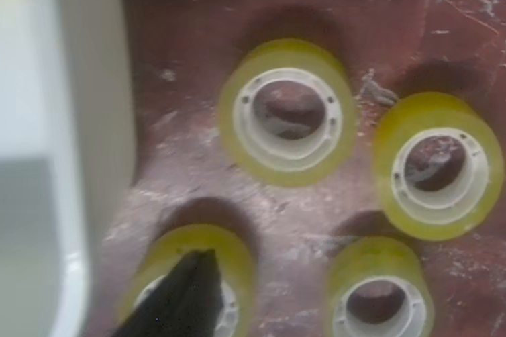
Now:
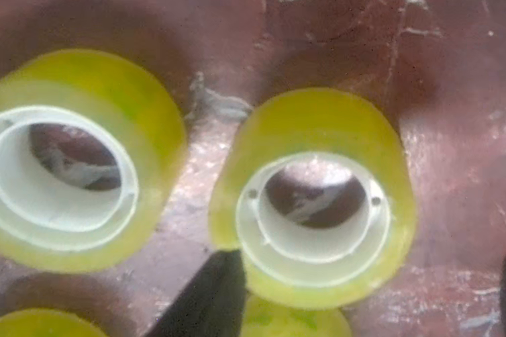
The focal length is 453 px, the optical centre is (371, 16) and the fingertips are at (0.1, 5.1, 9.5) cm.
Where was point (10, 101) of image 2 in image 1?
[280, 63]
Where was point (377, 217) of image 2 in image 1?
[473, 184]
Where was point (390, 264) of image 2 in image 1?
[481, 214]
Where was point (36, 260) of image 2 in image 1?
[259, 172]
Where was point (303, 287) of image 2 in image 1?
[421, 222]
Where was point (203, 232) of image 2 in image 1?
[357, 176]
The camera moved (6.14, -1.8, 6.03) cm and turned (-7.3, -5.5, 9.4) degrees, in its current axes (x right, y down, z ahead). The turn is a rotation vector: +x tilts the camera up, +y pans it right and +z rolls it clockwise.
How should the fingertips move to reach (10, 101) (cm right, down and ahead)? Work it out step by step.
Same point in image 1: (280, 63)
Lens distortion: small
Without the rotation = (280, 63) rotated by (7.3, 5.5, -9.4) degrees = (329, 15)
Shift in x = 329 - 10 = 319 px
Pixels from centre = 329 - 371 = -42 px
Depth = (focal length * move right - pixels from centre * move ahead) / shift = (453 * 6.14 - (-42) * 6.03) / 319 = (2781.42 - (-253.26)) / 319 = 3034.68 / 319 = 9.5 cm
Right of the camera = (x - centre x) * depth / focal length = (10 - 371) * 9.5 / 453 = -7.6 cm
Down from the camera = (y - centre y) * depth / focal length = (101 - 16) * 9.5 / 453 = 1.8 cm
From the fingertips = (right, down, depth) - fingertips = (-7.6, 1.8, 9.5) - (0.1, 5.1, 9.5) = (-7.7, -3.3, 0.0) cm
Is that point where the fingertips would close? no
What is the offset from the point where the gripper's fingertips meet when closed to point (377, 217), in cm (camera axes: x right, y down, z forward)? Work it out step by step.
Same point in image 1: (473, 184)
Lens distortion: small
Without the rotation = (473, 184) rotated by (7.3, 5.5, -9.4) degrees = (537, 103)
Shift in x = 537 - 377 = 160 px
Pixels from centre = 537 - 371 = 166 px
Depth = (focal length * move right - pixels from centre * move ahead) / shift = (453 * 6.14 - 166 * 6.03) / 160 = (2781.42 - 1000.98) / 160 = 1780.44 / 160 = 11.1 cm
Right of the camera ~ 0.2 cm
Down from the camera ~ 4.6 cm
From the fingertips = (right, down, depth) - fingertips = (0.2, 4.6, 11.1) - (0.1, 5.1, 9.5) = (0.1, -0.5, 1.6) cm
Is that point where the fingertips would close? no
